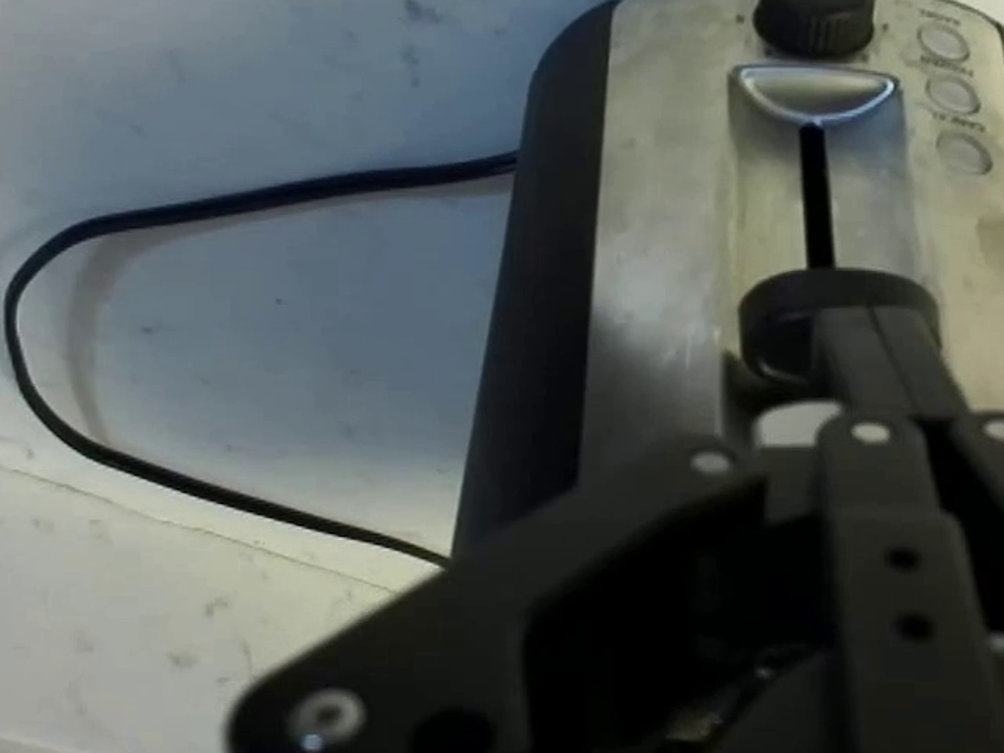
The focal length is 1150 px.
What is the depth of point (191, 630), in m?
0.521
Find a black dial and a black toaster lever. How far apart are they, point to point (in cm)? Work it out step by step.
Black dial: pixel (815, 5), depth ≈ 26.6 cm
Black toaster lever: pixel (774, 321), depth ≈ 20.2 cm
Offset in the image plane ≈ 7.3 cm
Depth offset = 26.6 - 20.2 = 6.4 cm
Distance = sqrt(offset in the image plane^2 + depth offset^2) = sqrt(7.3^2 + 6.4^2) = 9.7 cm
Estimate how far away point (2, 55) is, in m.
0.348
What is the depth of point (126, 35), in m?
0.340
